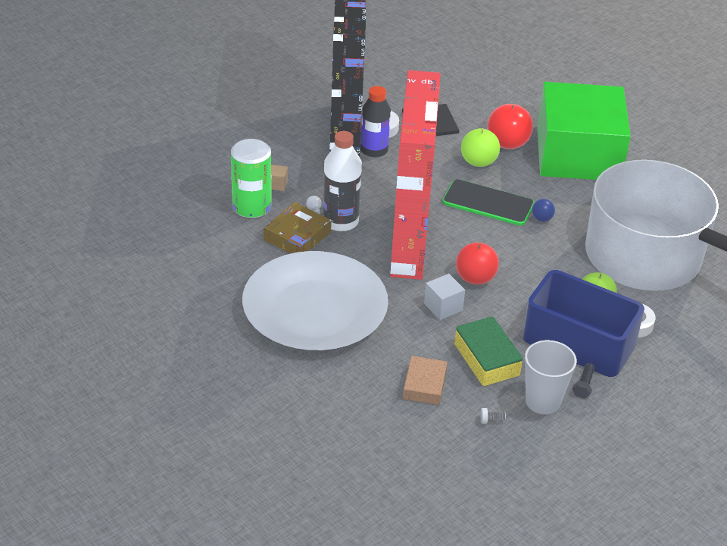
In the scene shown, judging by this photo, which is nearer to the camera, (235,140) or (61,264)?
(61,264)

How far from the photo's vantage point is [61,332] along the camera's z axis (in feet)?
7.135

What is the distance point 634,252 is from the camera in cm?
225.7

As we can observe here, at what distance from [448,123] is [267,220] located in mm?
425

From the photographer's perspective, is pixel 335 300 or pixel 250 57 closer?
pixel 335 300

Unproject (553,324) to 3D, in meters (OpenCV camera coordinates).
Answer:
(0.287, 0.077, 2.146)

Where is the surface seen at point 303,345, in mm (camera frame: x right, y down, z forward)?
(-91, 109, 2149)

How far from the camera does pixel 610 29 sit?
2888 millimetres

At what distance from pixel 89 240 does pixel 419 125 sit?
1.936 ft

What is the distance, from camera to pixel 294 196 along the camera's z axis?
244.6 centimetres

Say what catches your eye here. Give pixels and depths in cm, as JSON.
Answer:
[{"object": "bulb", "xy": [314, 204], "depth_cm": 239.8}]

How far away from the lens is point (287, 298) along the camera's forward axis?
2.247 metres

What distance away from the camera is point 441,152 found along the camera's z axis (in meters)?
2.557

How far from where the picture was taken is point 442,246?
236.2cm

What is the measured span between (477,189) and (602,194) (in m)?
0.222

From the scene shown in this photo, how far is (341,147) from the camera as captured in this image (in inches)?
89.99

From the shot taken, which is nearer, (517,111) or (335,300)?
(335,300)

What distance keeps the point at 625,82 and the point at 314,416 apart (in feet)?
3.484
